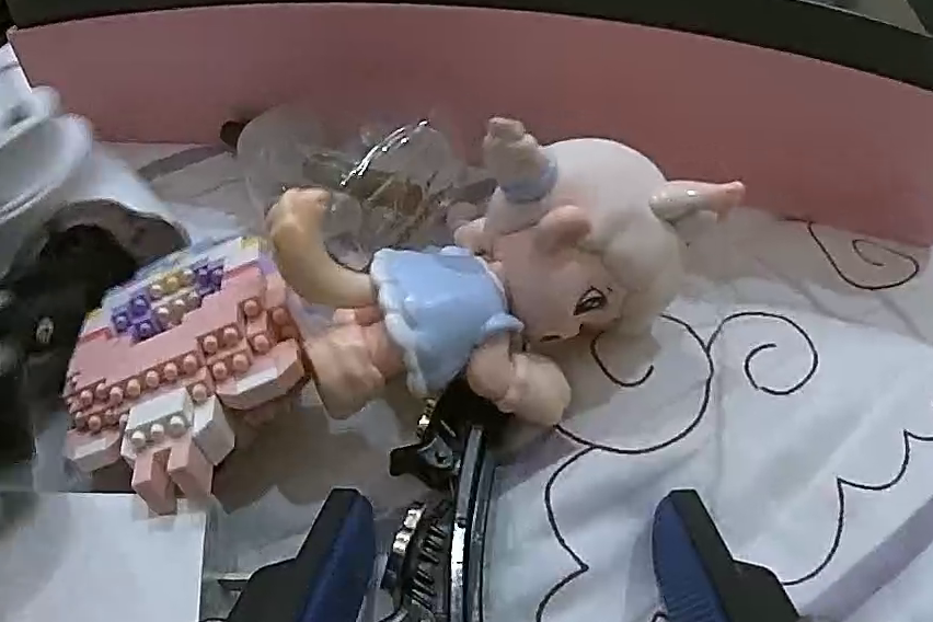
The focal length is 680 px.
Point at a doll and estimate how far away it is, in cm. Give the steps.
Location: (574, 248)
Opposite edges: (498, 405), (510, 120)
Size in pixels = √((510 - 498)² + (405 - 120)²) = 285 px
Actual size ≈ 4.8 cm
Depth = focal length · actual size / size in pixels = 680 · 4.8 / 285 = 11.5 cm
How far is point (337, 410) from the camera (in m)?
0.110
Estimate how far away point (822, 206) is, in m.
0.156
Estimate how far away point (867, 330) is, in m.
0.140
